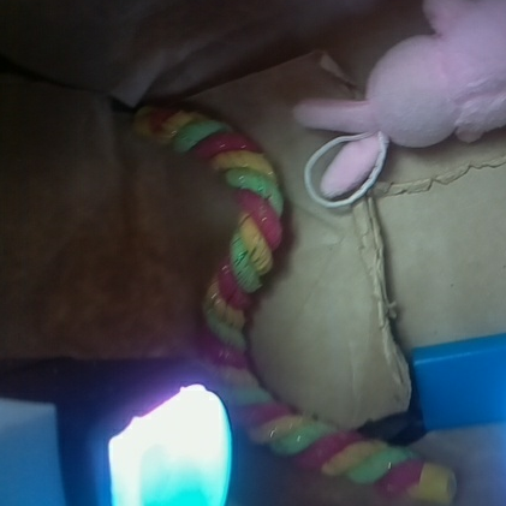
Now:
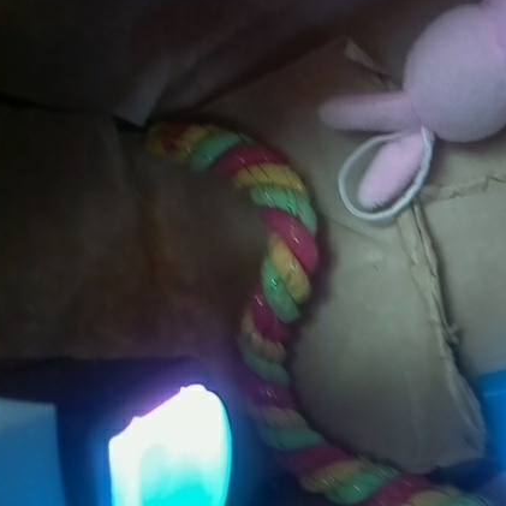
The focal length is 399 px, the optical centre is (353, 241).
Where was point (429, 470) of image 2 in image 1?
[364, 426]
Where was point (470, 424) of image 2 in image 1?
[400, 384]
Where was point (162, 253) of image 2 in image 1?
[140, 223]
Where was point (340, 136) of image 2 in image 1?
[310, 133]
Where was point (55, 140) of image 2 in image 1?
[58, 110]
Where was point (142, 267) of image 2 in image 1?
[121, 233]
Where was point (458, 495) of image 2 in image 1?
[385, 447]
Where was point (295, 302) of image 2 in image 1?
[257, 274]
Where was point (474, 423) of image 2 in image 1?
[403, 383]
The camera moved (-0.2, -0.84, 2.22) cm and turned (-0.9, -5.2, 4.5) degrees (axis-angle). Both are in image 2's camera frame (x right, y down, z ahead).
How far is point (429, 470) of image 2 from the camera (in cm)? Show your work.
In image 1: (364, 426)
Lens distortion: too large to triangulate
Estimated depth ≈ 13.0 cm
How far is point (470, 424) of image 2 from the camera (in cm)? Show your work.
In image 1: (400, 384)
Lens distortion: small
Corrected for the turn = (400, 384) rotated by (0.9, 5.2, -4.5) degrees = (448, 374)
Shift in y = 374 - 424 = -50 px
Pixels from centre = 374 - 241 = 133 px
Depth = (focal length · move down - pixels from centre · move ahead) / shift = (399 · (-0.84) - 133 · 2.22) / (-50) = (-335.16 - 295.26) / (-50) = -630.42 / (-50) = 12.6 cm
